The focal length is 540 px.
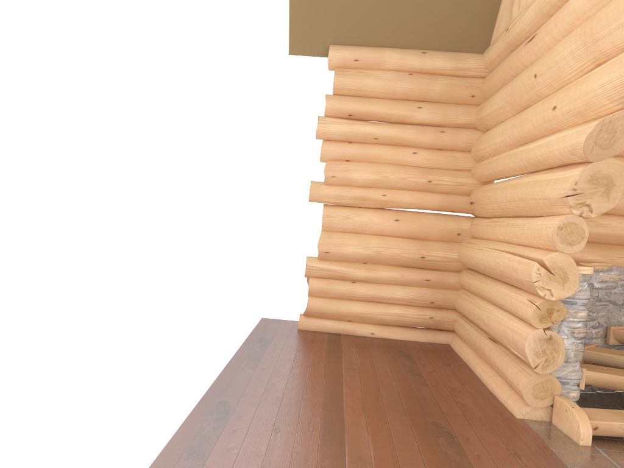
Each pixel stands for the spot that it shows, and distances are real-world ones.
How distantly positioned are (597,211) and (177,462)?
4050mm

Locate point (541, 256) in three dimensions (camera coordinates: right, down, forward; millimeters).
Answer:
(2188, 218, 5153)

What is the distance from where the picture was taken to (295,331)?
8.23m

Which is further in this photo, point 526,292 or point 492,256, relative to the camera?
point 492,256

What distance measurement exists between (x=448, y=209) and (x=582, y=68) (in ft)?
12.2

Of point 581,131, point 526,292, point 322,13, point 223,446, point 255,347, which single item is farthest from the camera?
point 322,13

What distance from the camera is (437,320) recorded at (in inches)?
323

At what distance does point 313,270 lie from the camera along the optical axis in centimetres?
832

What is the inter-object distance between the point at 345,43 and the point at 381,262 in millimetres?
3363

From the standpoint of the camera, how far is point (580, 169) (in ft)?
15.3

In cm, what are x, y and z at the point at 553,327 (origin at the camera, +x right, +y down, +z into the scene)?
(231, 90, 518)

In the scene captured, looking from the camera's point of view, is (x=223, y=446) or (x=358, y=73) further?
(x=358, y=73)

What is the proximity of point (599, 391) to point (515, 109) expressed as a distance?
11.4ft

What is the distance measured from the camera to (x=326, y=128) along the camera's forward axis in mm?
8126

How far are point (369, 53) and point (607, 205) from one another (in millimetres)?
4453

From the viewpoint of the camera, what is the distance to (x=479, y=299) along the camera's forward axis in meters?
7.21

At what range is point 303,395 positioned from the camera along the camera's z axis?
5.31 m

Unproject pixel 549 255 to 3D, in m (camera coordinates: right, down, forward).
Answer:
(2.23, 0.20, 5.07)

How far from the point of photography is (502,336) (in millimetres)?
5840

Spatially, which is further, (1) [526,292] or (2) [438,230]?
(2) [438,230]

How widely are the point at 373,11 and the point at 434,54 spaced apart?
43.5 inches

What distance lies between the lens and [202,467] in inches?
145

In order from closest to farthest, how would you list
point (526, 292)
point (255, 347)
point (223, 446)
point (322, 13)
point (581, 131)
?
1. point (223, 446)
2. point (581, 131)
3. point (526, 292)
4. point (255, 347)
5. point (322, 13)
